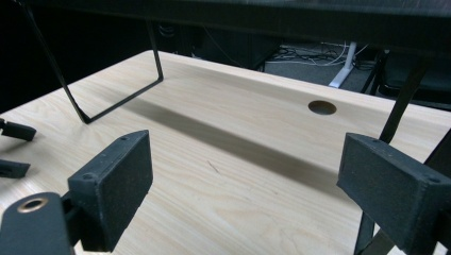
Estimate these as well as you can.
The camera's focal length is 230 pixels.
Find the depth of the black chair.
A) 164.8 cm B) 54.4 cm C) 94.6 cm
C)

